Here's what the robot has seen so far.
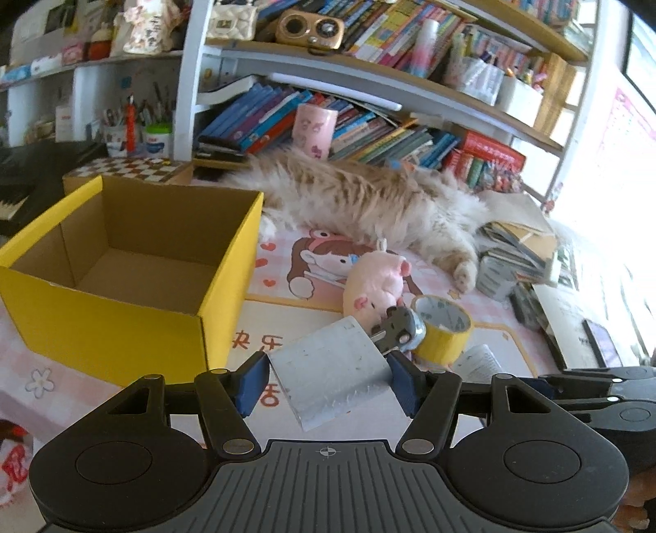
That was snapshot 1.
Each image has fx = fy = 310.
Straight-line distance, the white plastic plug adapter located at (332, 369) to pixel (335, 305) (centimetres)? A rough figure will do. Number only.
26
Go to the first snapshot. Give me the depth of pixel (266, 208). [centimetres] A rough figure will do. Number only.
50
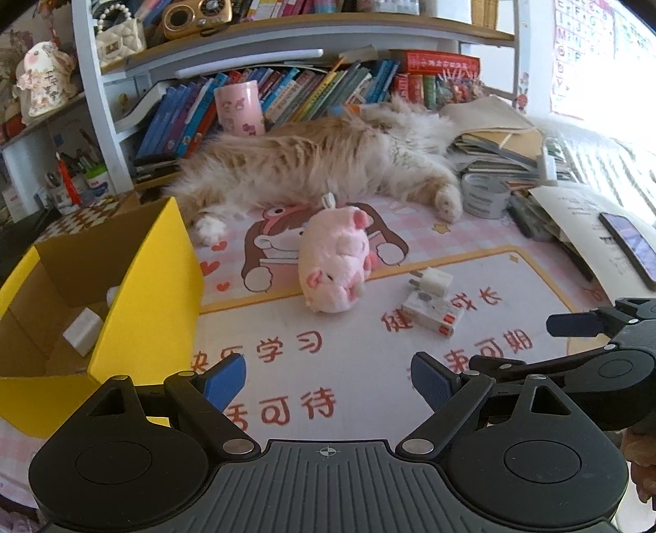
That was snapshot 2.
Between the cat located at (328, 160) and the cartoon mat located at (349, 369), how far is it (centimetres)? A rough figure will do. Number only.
31
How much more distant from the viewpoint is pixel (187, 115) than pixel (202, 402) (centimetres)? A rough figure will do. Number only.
47
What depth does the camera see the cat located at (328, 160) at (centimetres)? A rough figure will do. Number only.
42
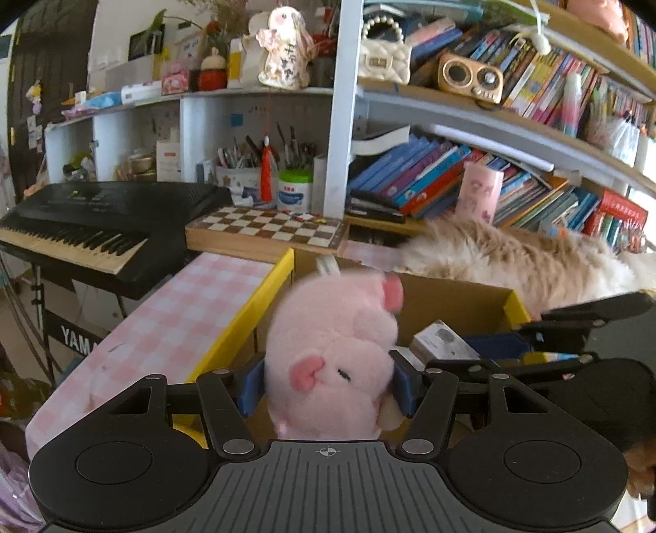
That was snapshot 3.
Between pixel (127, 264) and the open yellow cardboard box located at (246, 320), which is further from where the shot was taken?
pixel (127, 264)
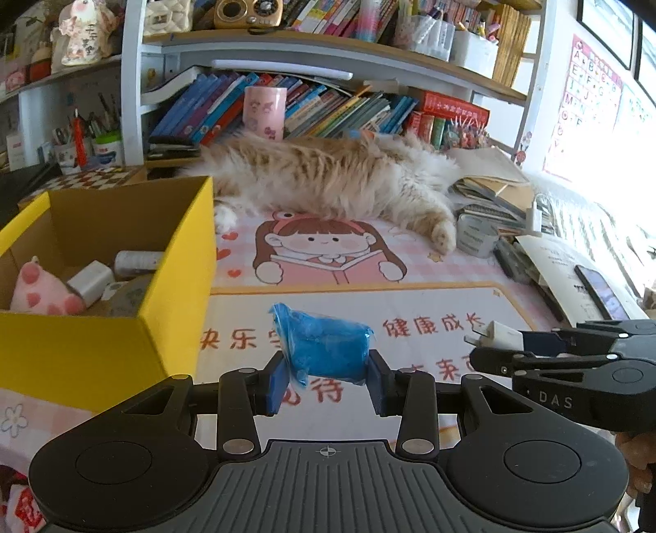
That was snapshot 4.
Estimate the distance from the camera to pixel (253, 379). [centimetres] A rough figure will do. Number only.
10
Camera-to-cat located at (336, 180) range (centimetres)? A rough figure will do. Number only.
47
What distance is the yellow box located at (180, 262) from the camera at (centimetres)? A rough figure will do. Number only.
20
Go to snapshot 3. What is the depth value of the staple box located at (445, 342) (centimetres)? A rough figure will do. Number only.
19
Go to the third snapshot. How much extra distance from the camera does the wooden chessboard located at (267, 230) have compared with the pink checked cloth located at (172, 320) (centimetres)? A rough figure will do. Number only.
16
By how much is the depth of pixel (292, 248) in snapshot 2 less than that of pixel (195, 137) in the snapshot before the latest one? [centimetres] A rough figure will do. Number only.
31
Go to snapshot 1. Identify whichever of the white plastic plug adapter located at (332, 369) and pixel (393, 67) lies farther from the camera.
pixel (393, 67)
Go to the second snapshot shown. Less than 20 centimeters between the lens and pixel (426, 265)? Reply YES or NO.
NO
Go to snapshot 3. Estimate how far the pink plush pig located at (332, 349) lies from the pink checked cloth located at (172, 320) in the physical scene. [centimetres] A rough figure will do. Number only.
32
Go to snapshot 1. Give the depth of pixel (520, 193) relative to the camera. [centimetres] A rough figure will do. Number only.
66
